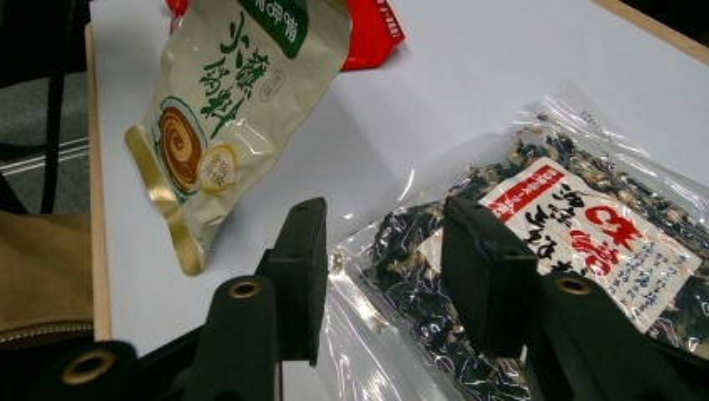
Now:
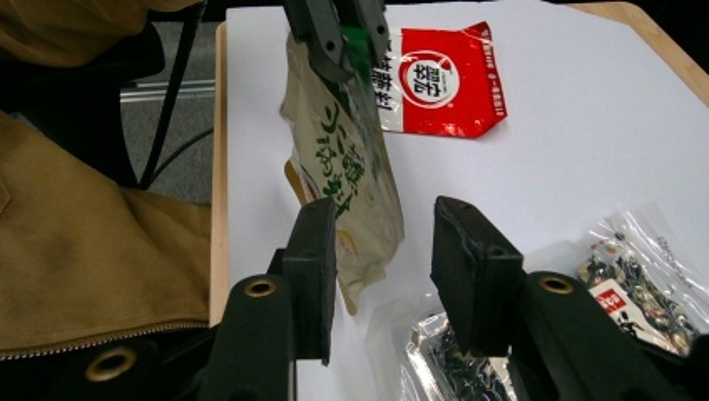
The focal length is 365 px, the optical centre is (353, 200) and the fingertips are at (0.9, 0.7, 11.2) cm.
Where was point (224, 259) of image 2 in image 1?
[106, 241]
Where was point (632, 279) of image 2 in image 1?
[566, 153]
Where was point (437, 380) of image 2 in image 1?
[376, 305]
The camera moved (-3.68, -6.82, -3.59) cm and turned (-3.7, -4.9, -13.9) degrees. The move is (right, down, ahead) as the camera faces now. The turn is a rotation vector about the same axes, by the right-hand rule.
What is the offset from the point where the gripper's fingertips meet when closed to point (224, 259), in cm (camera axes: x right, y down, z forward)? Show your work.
In image 1: (106, 241)
Lens distortion: small
With the camera's turn undone = (106, 241) rotated by (3.7, 4.9, 13.9) degrees = (149, 162)
Parallax in y = 162 - 259 = -97 px
Pixels from centre = 162 - 200 = -38 px
Depth = (focal length * move down - pixels from centre * move ahead) / parallax = (365 * (-6.82) - (-38) * (-3.59)) / (-97) = (-2489.3 - 136.42) / (-97) = -2625.72 / (-97) = 27.1 cm
Right of the camera = (x - centre x) * depth / focal length = (224 - 353) * 27.1 / 365 = -9.6 cm
Down from the camera = (y - centre y) * depth / focal length = (259 - 200) * 27.1 / 365 = 4.4 cm
From the fingertips = (right, down, depth) - fingertips = (-9.6, 4.4, 27.1) - (0.9, 0.7, 11.2) = (-10.5, 3.7, 15.9) cm
Would closing now pinch that exact spot? no
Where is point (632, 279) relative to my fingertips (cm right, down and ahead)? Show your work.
In image 1: (566, 153)
Lens distortion: small
With the camera's turn undone = (566, 153) rotated by (3.7, 4.9, 13.9) degrees = (620, 186)
Parallax in y = 186 - 279 = -93 px
Pixels from centre = 186 - 200 = -14 px
Depth = (focal length * move down - pixels from centre * move ahead) / parallax = (365 * (-6.82) - (-14) * (-3.59)) / (-93) = (-2489.3 - 50.26) / (-93) = -2539.56 / (-93) = 27.3 cm
Right of the camera: about 21.1 cm
Down from the camera: about 6.0 cm
From the fingertips = (right, down, depth) - fingertips = (21.1, 6.0, 27.3) - (0.9, 0.7, 11.2) = (20.2, 5.3, 16.1) cm
Would closing now pinch that exact spot? no
